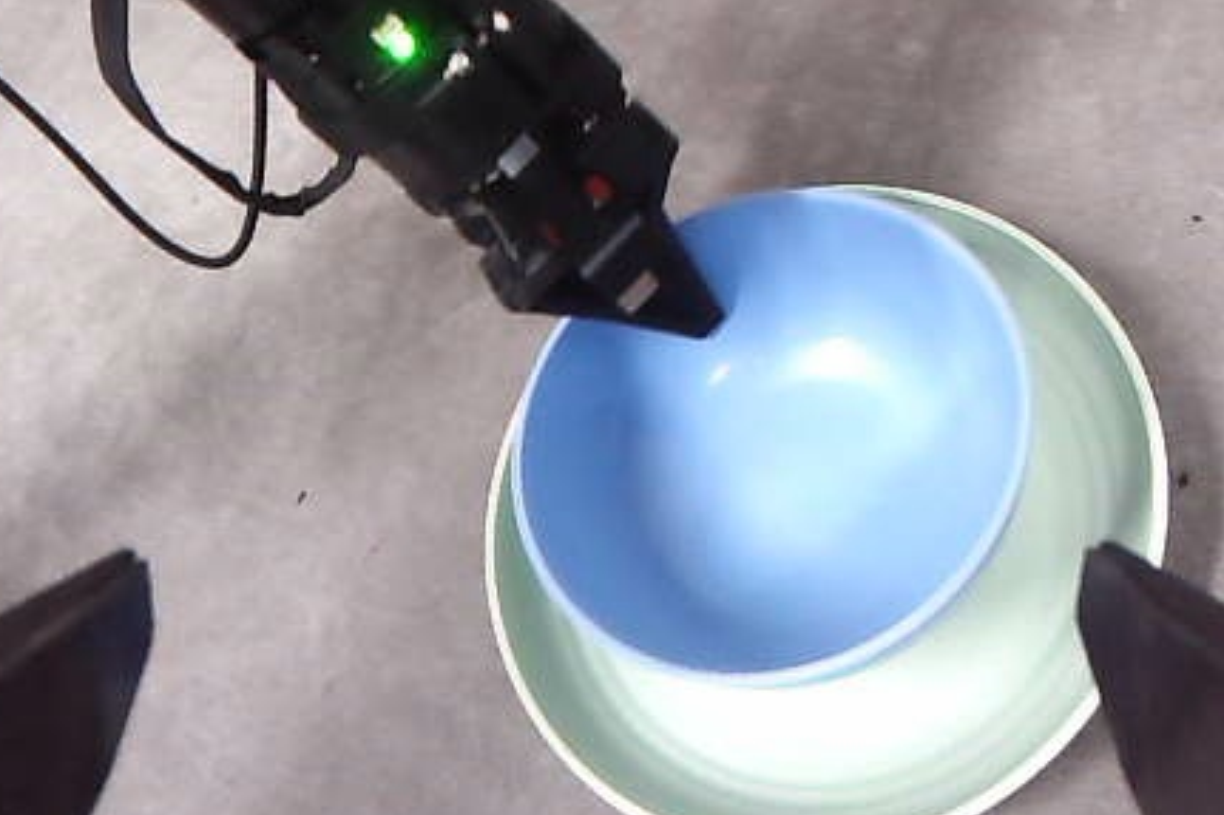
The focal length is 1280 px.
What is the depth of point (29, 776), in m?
0.101
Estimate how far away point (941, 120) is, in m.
0.432
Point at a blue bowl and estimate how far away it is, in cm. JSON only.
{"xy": [782, 427], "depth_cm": 37.4}
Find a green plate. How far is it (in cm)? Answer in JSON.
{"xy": [878, 790], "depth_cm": 33.8}
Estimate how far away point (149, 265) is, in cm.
57.4
